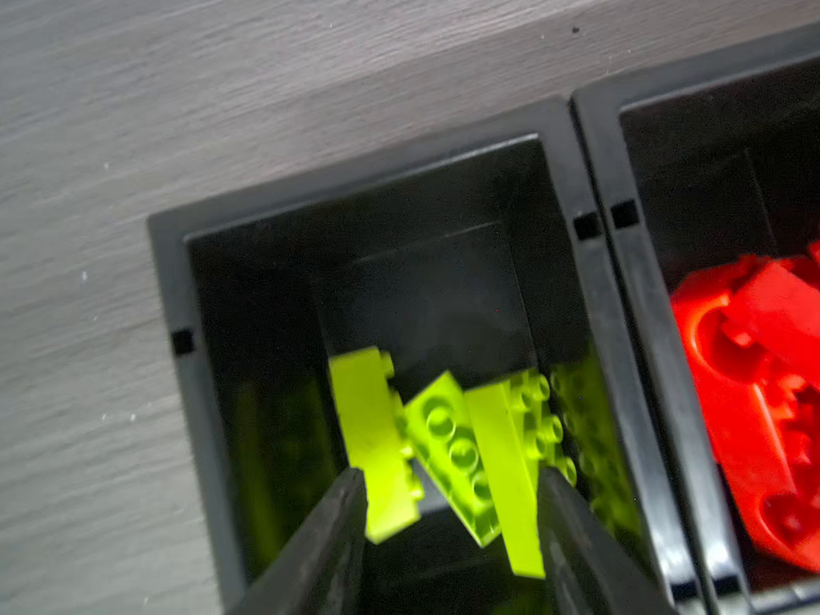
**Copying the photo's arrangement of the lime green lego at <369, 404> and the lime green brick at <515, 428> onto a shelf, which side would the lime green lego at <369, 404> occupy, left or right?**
left

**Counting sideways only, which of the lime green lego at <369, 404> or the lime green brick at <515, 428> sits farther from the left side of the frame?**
the lime green brick

